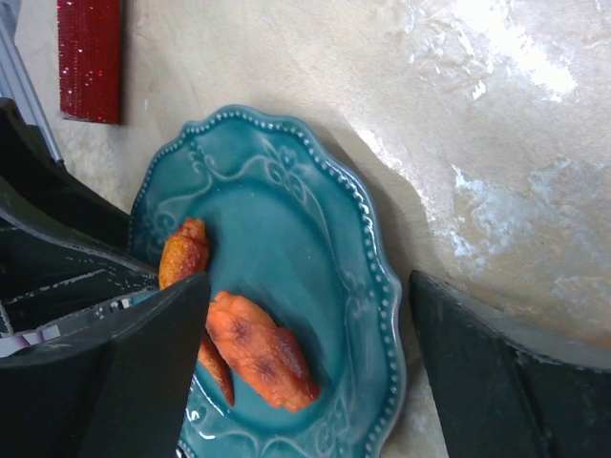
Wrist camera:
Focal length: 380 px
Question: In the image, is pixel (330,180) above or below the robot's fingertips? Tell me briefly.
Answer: In the image, pixel (330,180) is above the robot's fingertips.

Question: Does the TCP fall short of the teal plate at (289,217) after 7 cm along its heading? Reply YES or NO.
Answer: NO

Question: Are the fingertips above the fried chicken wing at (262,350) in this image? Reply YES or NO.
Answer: YES.

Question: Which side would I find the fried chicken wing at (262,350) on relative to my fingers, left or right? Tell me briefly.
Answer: Left, I think.

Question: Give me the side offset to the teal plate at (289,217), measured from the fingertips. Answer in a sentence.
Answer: I'd say 1.0 cm left.

